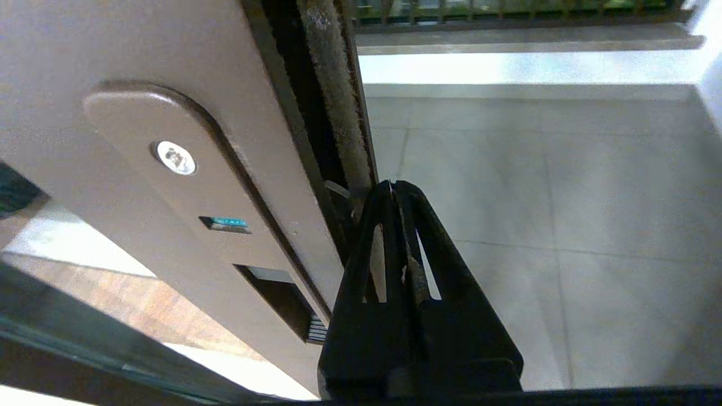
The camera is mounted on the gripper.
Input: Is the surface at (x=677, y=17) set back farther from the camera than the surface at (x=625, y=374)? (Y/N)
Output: Y.
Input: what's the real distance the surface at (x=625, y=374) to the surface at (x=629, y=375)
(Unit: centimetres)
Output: 1.6 centimeters.
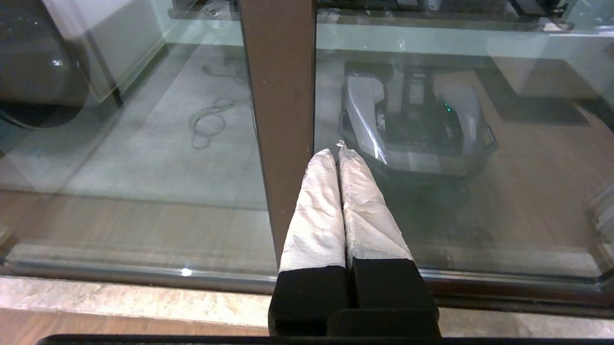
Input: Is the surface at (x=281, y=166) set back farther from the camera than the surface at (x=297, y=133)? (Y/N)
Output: Y.
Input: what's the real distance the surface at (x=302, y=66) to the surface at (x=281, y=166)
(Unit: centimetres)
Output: 11.4 centimeters.
